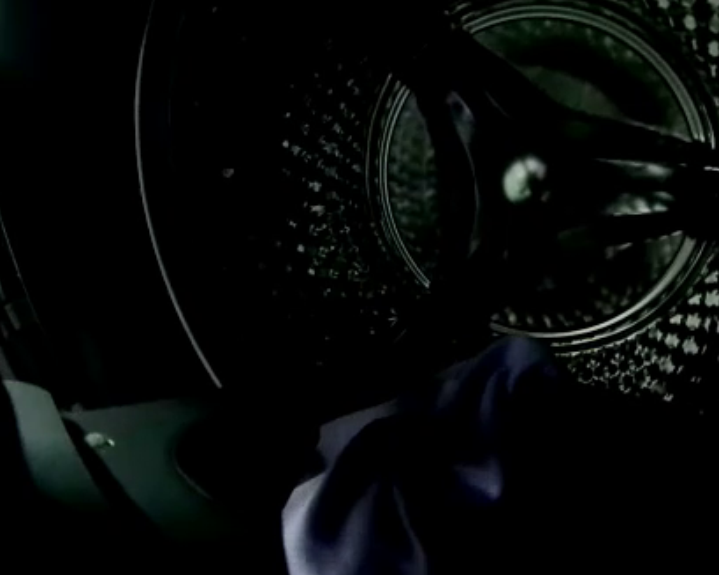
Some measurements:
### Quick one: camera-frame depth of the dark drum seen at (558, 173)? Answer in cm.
Close to 26.7cm.

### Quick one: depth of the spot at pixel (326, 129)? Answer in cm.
Close to 32.8cm.

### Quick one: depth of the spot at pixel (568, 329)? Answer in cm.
Close to 33.4cm.

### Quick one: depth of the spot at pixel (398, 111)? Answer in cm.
Close to 36.3cm.

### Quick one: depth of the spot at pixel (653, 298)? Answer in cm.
Close to 23.1cm.

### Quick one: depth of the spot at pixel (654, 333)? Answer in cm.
Close to 22.3cm.

